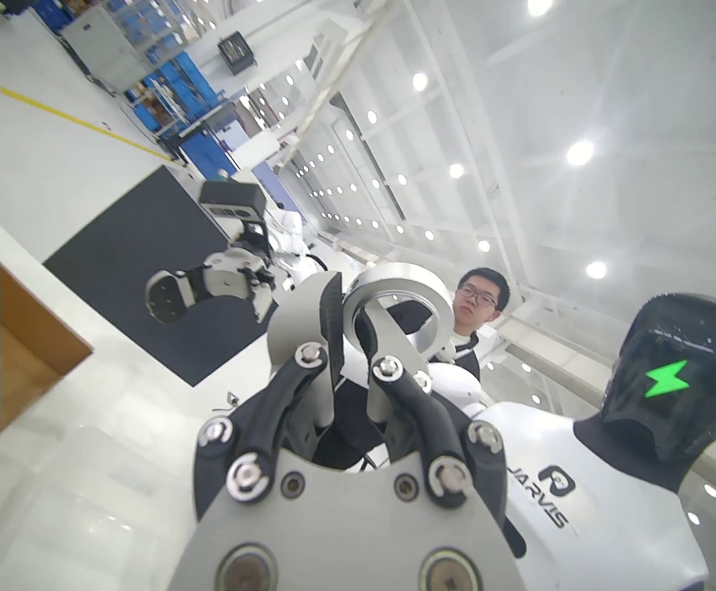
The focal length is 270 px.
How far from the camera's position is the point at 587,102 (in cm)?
296.8

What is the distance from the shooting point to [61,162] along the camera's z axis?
200.7cm

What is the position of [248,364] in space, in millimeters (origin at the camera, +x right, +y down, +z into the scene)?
(-1057, 684, 2804)

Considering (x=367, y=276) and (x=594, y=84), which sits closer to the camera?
(x=367, y=276)

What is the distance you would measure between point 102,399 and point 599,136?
16.407 ft

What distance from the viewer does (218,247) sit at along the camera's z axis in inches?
40.99

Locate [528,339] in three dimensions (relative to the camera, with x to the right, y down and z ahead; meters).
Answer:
(3.757, 0.838, 5.470)

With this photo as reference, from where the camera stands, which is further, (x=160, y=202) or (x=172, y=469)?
(x=160, y=202)

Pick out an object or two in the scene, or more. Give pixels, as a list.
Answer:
- silver metal ring (399,304)

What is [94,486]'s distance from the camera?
0.306m

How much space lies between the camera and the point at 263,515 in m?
0.054

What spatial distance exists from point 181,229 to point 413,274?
1.111 metres

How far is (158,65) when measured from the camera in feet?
14.510

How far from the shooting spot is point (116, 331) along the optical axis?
512mm

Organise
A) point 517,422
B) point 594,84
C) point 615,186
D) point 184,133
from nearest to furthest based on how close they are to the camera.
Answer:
point 517,422 < point 594,84 < point 615,186 < point 184,133

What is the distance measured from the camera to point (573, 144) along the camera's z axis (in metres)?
3.422

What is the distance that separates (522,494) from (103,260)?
133.6cm

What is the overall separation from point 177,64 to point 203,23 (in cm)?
87.7
